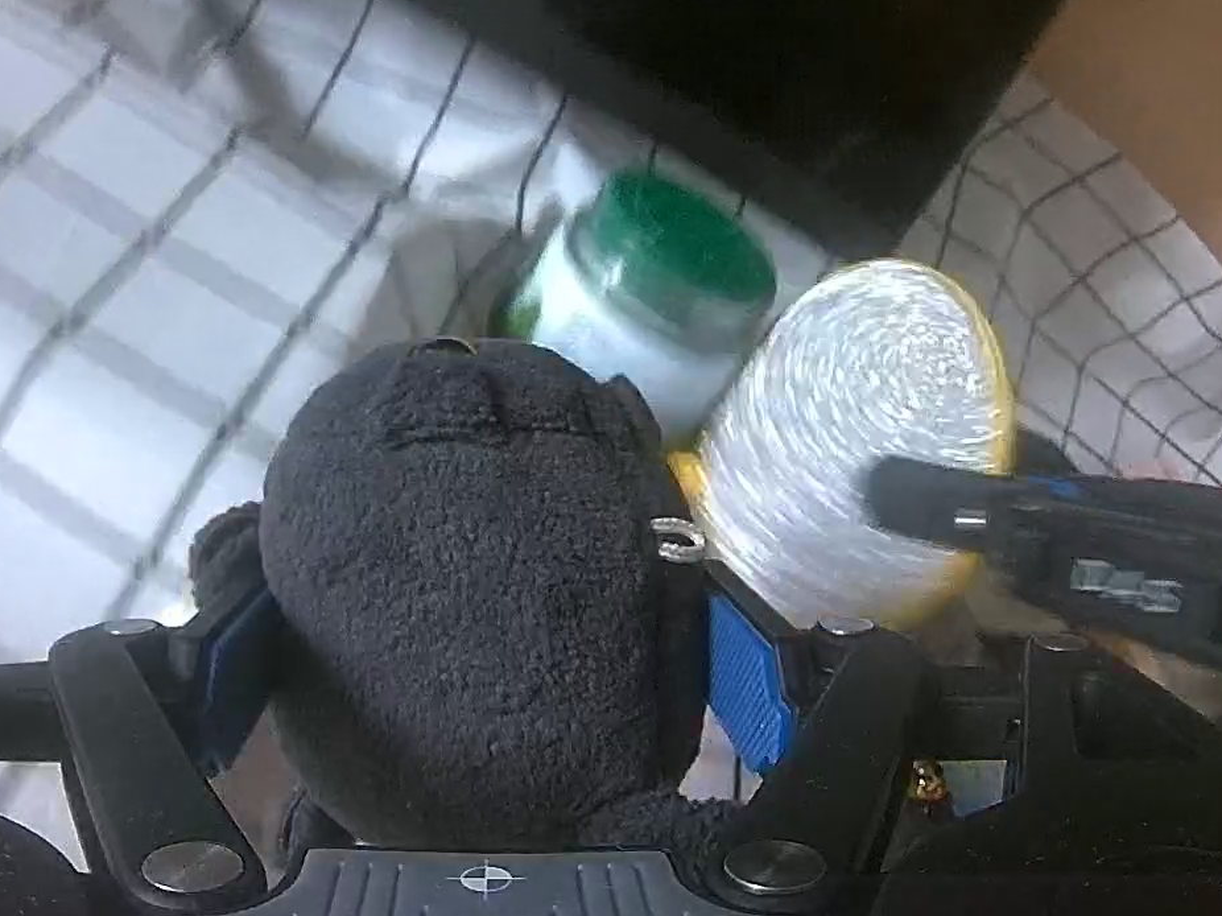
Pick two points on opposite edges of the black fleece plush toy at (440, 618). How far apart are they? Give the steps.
Physical size ≈ 5.2 cm
Endpoints: (294, 640), (701, 580)
Size in the image = √((701 − 294)² + (640 − 580)²) = 411 px
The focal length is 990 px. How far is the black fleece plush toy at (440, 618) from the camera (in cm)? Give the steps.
Distance = focal length × physical size ÷ size in the image = 990 × 5.2 ÷ 411 = 12.5 cm
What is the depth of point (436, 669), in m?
0.11
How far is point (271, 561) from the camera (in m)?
0.12
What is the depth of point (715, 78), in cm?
31.1
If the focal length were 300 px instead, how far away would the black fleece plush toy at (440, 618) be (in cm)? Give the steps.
Distance = focal length × physical size ÷ size in the image = 300 × 5.2 ÷ 411 = 3.8 cm
